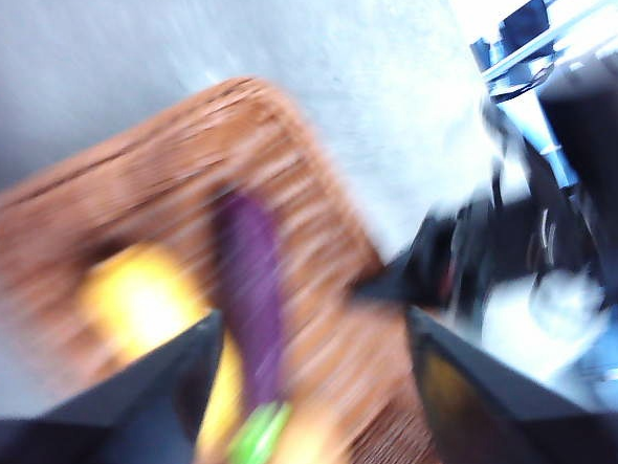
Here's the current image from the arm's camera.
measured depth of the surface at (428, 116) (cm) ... 65
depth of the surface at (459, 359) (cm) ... 9
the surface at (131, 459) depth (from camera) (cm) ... 6
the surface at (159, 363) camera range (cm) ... 9
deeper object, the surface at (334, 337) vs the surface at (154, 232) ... surface at (334, 337)
